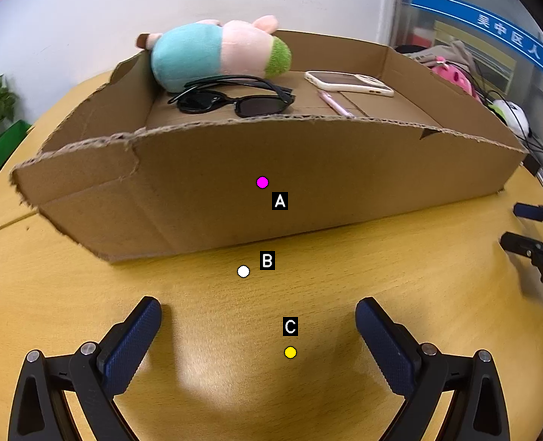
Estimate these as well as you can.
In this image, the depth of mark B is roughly 0.123 meters.
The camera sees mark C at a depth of 0.097 meters.
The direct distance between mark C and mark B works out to 0.050 meters.
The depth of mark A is 0.088 meters.
